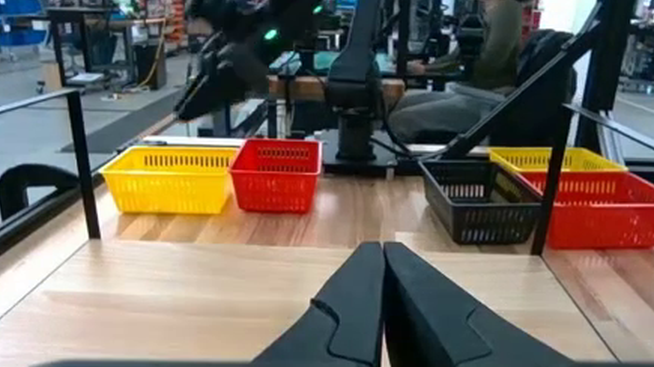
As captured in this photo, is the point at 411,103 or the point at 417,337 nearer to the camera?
the point at 417,337

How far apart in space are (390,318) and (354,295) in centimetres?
1.4

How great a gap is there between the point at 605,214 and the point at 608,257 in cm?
4.9

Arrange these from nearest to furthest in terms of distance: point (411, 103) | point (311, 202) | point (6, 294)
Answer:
point (6, 294) → point (311, 202) → point (411, 103)

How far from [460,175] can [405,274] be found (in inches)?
23.88

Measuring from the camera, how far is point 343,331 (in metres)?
0.065

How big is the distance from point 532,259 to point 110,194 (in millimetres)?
551

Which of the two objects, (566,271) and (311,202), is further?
(311,202)

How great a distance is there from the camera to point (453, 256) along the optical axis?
43.4 centimetres

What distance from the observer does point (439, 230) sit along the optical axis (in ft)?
1.911

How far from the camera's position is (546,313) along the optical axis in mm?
359

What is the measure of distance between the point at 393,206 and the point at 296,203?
13.0 centimetres

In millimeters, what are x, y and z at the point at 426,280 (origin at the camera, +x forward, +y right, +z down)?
(82, 17, 16)

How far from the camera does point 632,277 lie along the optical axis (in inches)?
19.08

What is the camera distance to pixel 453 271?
1.337 ft

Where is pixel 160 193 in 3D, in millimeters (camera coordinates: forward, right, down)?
(617, -208, 12)

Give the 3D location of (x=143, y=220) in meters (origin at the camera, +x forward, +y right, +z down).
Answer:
(0.601, -0.223, 0.045)

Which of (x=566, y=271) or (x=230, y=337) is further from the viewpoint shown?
(x=566, y=271)

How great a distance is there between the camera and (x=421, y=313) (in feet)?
0.233

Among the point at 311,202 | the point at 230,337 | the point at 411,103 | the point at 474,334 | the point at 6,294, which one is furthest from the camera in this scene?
the point at 411,103

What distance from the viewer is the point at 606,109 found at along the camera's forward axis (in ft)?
2.360

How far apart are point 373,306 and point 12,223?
58.7cm

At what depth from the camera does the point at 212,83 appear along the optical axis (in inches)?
19.59
